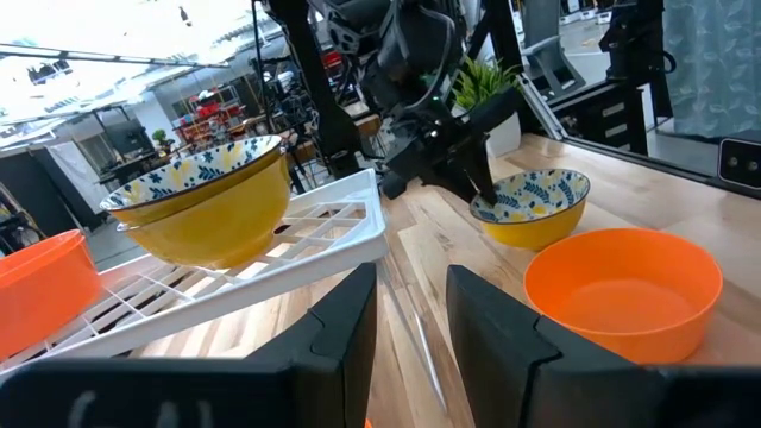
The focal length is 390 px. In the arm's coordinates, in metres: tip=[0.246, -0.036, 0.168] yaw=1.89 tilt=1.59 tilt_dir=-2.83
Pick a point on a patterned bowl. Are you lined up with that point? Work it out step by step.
Patterned bowl: pixel (151, 202)
Going straight down, the gripper lands: below the image
Gap right in the image ≈ -0.140 m
Gap up in the image ≈ 0.116 m
Image right, in the arm's axes = (cos(yaw), sin(yaw)) = (cos(1.89), sin(1.89)) = (-0.314, 0.949)
Image up, in the arm's axes = (-sin(yaw), cos(yaw)) = (-0.949, -0.314)
Move = gap right * image right + gap up * image up = -0.140 * (-0.314, 0.949) + 0.116 * (-0.949, -0.314) = (-0.066, -0.169) m
Goal = tip + move = (0.246, -0.036) + (-0.066, -0.169) = (0.180, -0.205) m
Length of the move = sqrt((-0.066)^2 + (-0.169)^2) = 0.181 m
Lined up (within 0.02 m)? 0.181 >= 0.02, so no
